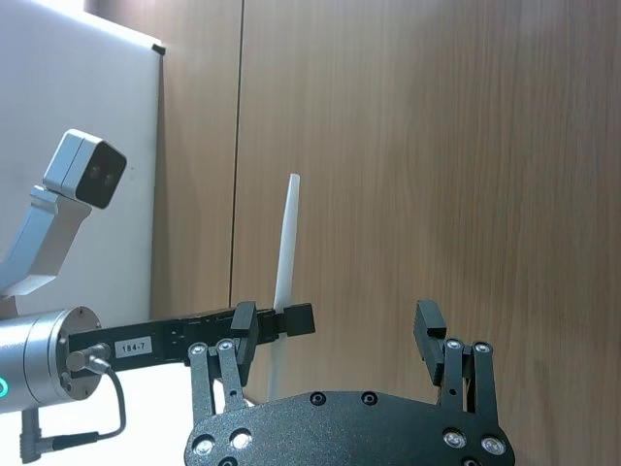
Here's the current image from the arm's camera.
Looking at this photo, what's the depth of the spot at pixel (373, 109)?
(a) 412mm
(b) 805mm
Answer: (a) 412mm
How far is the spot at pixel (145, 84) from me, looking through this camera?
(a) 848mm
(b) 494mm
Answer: (a) 848mm
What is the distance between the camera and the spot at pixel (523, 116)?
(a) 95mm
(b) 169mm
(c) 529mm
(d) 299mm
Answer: (d) 299mm
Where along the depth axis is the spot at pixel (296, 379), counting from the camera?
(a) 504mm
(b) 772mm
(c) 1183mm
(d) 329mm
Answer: (a) 504mm
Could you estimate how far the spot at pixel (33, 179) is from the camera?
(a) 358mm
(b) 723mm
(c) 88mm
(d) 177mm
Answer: (b) 723mm
